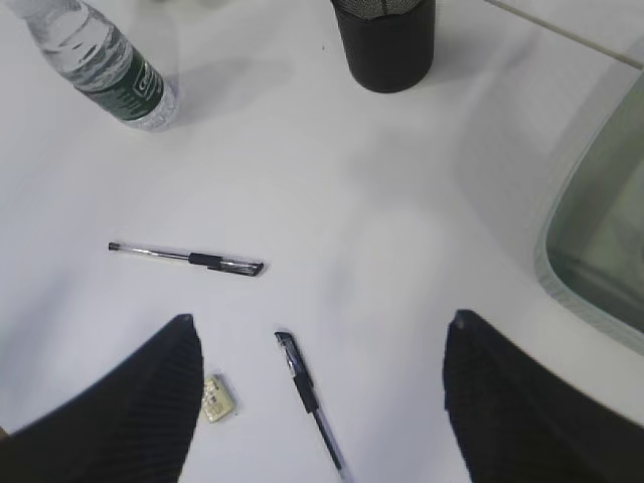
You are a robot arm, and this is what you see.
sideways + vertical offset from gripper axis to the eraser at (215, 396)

3.2 inches left and 8.7 inches down should do it.

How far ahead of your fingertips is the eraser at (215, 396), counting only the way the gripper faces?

About 8.2 inches along the axis.

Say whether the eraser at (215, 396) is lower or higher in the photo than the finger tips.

In the photo, the eraser at (215, 396) appears lower than the finger tips.

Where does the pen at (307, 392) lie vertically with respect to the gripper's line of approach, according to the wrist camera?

The pen at (307, 392) is 8.4 inches down.

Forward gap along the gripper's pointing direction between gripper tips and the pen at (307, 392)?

About 8.0 inches, forward only.

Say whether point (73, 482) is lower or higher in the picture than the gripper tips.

Point (73, 482) is lower in the picture.

